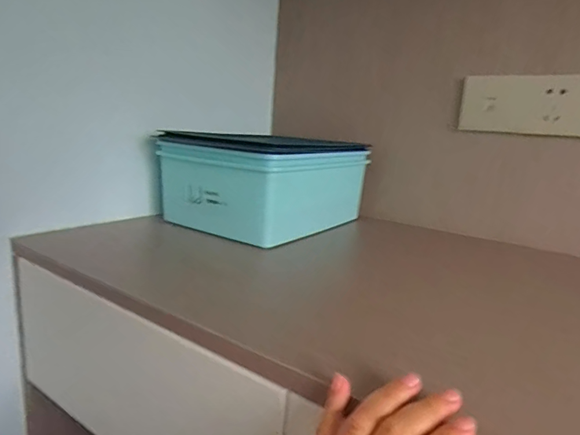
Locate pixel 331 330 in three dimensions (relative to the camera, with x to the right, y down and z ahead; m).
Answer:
(0.088, 0.235, 0.874)

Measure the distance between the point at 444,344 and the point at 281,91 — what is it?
608 mm

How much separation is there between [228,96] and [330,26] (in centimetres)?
24.3

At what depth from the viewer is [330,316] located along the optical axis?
883 millimetres

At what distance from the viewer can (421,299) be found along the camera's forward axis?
84.4 centimetres

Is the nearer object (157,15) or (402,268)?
(157,15)

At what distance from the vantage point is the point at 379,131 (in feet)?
2.594

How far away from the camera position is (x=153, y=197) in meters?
0.724

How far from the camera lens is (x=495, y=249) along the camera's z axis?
76.2 centimetres

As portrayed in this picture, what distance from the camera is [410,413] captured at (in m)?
0.245

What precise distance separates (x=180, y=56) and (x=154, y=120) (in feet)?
0.396

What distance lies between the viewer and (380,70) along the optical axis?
757 mm

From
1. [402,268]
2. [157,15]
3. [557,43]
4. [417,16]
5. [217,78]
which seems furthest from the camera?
[402,268]

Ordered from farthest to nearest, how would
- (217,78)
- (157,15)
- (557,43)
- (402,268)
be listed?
(402,268), (217,78), (557,43), (157,15)

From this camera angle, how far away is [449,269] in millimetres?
817

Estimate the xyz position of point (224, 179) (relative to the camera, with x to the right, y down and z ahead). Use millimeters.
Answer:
(-89, -52, 566)

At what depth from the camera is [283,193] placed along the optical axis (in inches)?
21.70

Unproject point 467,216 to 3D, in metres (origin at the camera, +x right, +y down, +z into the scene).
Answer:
(0.329, -0.002, 0.775)

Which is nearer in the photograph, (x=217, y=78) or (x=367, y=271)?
(x=217, y=78)

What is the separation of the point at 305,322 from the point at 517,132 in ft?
1.704

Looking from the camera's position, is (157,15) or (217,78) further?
(217,78)

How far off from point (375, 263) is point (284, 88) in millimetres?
411

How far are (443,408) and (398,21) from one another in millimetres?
655
